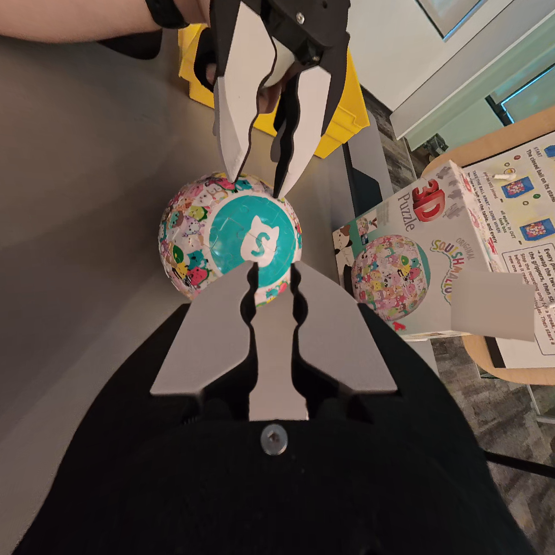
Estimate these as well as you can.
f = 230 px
Let me know the depth of the spot at pixel x=481, y=114. Use metres. Digits only.
3.09
Need the closer of the spot at pixel x=38, y=374 and the spot at pixel x=301, y=281 to the camera.
spot at pixel x=301, y=281
Could you figure out which of the spot at pixel x=433, y=257 and the spot at pixel x=413, y=45 is farther away?
spot at pixel x=413, y=45
Give me the range from the camera to the spot at pixel x=522, y=0. Use metres. Digits only.
2.03
Along the viewing direction, how far away is the spot at pixel x=114, y=460 (metres)? Digits only.
0.05
